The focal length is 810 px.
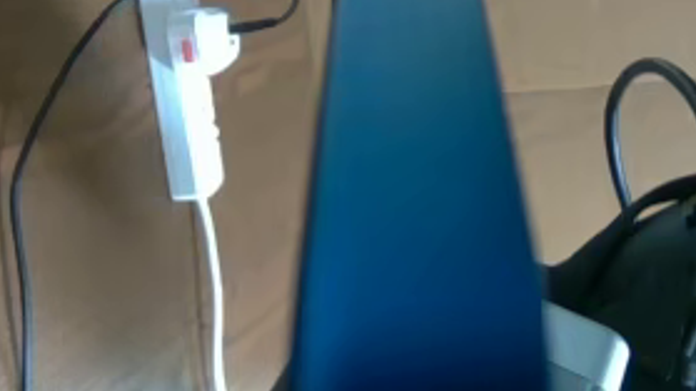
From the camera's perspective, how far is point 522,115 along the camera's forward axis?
3.149 ft

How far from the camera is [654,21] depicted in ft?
2.913

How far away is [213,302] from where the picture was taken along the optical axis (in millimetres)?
726

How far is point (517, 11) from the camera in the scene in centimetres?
92.8

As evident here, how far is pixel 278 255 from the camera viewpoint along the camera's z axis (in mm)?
887

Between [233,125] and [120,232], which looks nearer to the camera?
[120,232]

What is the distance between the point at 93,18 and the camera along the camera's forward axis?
0.554 metres

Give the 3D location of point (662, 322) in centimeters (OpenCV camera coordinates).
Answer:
(9.8, 3.9, 25.2)

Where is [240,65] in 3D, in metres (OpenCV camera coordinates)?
(-0.107, -0.130, 0.808)

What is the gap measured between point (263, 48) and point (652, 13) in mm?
439

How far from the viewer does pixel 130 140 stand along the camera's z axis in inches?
23.52

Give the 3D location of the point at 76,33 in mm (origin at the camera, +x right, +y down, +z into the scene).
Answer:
(-179, -107, 534)

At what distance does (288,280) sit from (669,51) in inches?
19.78

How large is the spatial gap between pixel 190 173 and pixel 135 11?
0.132m

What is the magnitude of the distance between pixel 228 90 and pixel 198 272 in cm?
18.2

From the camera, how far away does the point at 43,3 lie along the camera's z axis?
19.75 inches

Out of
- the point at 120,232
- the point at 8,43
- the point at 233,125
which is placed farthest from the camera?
the point at 233,125

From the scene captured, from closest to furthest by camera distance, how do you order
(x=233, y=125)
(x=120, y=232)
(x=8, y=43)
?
(x=8, y=43) → (x=120, y=232) → (x=233, y=125)

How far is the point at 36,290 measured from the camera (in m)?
0.489

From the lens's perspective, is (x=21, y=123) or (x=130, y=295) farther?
(x=130, y=295)

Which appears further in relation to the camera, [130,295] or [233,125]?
[233,125]

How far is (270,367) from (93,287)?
0.341m

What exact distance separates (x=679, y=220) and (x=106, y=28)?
0.437m
